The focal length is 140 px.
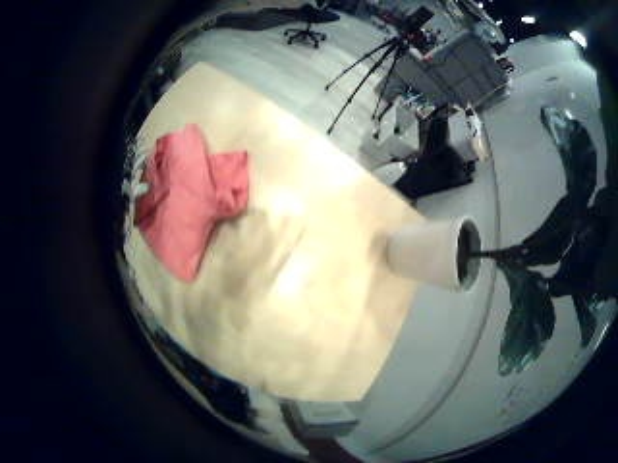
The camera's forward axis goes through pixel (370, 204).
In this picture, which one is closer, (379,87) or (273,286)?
(273,286)

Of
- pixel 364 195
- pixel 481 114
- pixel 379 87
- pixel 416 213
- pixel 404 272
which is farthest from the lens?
pixel 379 87

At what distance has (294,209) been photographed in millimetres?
304

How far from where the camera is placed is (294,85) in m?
1.096

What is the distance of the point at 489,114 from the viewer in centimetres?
110.1

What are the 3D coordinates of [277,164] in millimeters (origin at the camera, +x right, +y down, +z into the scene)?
(-220, -92, 297)

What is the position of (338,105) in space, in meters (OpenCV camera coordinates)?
(-0.340, -1.056, 1.338)

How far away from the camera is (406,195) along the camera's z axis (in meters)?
1.531

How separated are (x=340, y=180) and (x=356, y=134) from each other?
3.886 feet

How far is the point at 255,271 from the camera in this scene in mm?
234

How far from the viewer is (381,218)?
42.5cm

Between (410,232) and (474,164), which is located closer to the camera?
(410,232)

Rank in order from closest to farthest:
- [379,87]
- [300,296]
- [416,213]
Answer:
[300,296]
[416,213]
[379,87]

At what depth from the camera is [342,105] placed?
53.62 inches

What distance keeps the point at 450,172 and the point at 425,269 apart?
0.982 metres

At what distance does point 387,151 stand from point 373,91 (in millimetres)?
1159

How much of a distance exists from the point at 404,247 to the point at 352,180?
0.229 metres

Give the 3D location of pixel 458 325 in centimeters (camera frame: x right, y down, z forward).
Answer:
(46.5, 64.2, 53.9)

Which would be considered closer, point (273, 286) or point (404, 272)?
point (273, 286)

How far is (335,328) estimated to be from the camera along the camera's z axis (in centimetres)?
28.7

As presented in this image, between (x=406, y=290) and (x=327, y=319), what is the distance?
0.264 meters

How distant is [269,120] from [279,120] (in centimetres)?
2.6

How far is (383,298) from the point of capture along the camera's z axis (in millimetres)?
377
